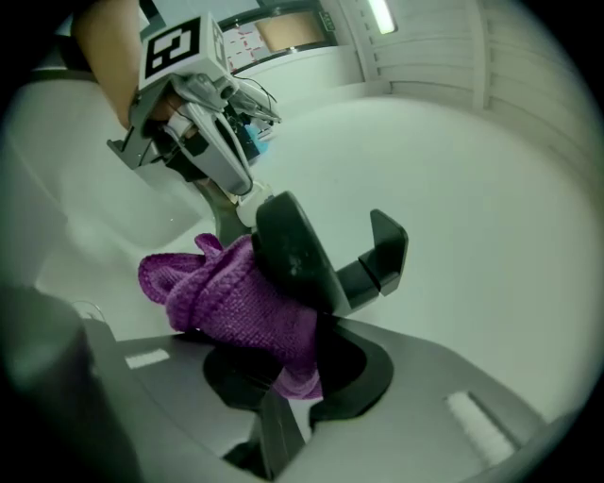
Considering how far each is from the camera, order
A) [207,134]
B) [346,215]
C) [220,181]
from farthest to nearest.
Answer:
1. [346,215]
2. [220,181]
3. [207,134]

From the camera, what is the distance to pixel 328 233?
0.263m

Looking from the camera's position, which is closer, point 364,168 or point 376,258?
point 376,258

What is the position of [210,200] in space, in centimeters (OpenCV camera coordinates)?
(-16.9, -7.4, 23.0)

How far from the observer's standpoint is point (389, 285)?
0.115 m

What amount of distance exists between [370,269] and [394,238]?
3.9cm

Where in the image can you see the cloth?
[231, 296]

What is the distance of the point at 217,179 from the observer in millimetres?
132

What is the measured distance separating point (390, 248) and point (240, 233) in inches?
10.42

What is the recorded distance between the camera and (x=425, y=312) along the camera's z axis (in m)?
0.137

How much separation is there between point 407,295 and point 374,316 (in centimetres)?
5.3

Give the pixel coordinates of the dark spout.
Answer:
[292,250]

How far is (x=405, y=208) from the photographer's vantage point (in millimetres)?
235

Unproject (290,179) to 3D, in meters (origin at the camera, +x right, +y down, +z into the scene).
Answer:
(-0.041, -0.199, 0.442)

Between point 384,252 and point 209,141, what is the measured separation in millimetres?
184

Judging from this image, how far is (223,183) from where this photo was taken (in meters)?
0.138

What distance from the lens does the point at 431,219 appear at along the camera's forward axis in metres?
0.202

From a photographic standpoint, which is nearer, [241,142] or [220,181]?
[220,181]

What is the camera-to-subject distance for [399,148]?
0.366 m
